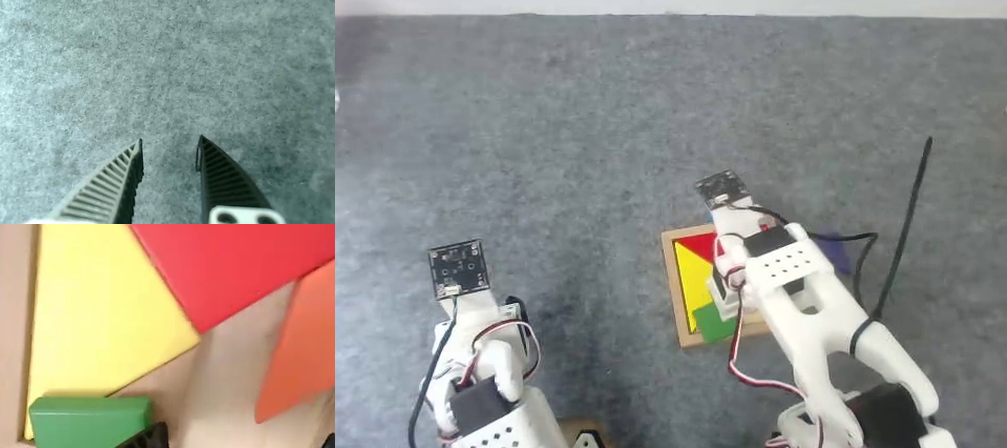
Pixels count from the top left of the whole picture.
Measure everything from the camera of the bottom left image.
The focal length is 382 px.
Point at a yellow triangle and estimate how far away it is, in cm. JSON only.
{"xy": [102, 316], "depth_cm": 11.5}
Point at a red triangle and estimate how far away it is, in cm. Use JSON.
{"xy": [242, 231], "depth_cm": 10.4}
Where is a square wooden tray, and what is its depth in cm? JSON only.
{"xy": [11, 342], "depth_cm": 11.6}
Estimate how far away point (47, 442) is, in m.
0.12
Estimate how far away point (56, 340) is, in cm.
11.8
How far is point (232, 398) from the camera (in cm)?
13.0
